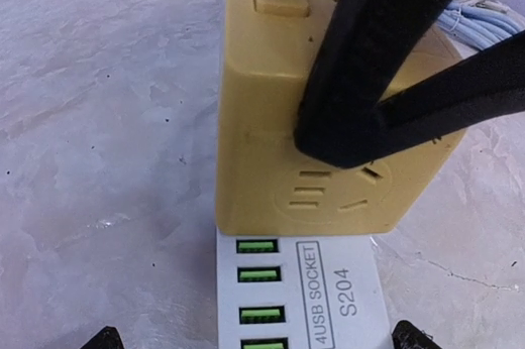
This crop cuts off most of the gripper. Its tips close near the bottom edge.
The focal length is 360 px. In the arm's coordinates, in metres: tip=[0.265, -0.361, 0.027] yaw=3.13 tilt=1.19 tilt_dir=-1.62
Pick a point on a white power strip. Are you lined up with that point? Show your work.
White power strip: at (304, 334)
Where the gripper would land if lowered vertically: (255, 345)
Gap right in the picture ≈ 0.012 m
Gap up in the picture ≈ 0.000 m
Picture right, in the arm's axes = (cos(yaw), sin(yaw)) = (cos(3.13), sin(3.13)) = (-1.000, 0.012)
Picture up, in the arm's axes = (-sin(yaw), cos(yaw)) = (-0.012, -1.000)
Move = gap right * picture right + gap up * picture up = 0.012 * (-1.000, 0.012) + 0.000 * (-0.012, -1.000) = (-0.012, 0.000) m
Goal = tip + move = (0.265, -0.361) + (-0.012, 0.000) = (0.253, -0.361) m
Distance to move = sqrt((-0.012)^2 + 0.000^2) = 0.012 m
Lined up (within 0.02 m)? 0.012 < 0.02, so yes
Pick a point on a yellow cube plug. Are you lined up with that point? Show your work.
Yellow cube plug: at (258, 128)
Where the gripper would land if lowered vertically: (255, 345)
Gap right in the picture ≈ -0.003 m
Gap up in the picture ≈ 0.027 m
Picture right, in the arm's axes = (cos(yaw), sin(yaw)) = (cos(3.13), sin(3.13)) = (-1.000, 0.012)
Picture up, in the arm's axes = (-sin(yaw), cos(yaw)) = (-0.012, -1.000)
Move = gap right * picture right + gap up * picture up = -0.003 * (-1.000, 0.012) + 0.027 * (-0.012, -1.000) = (0.003, -0.027) m
Goal = tip + move = (0.265, -0.361) + (0.003, -0.027) = (0.268, -0.388) m
Distance to move = sqrt(0.003^2 + (-0.027)^2) = 0.027 m
Lined up (within 0.02 m)? 0.027 >= 0.02, so no
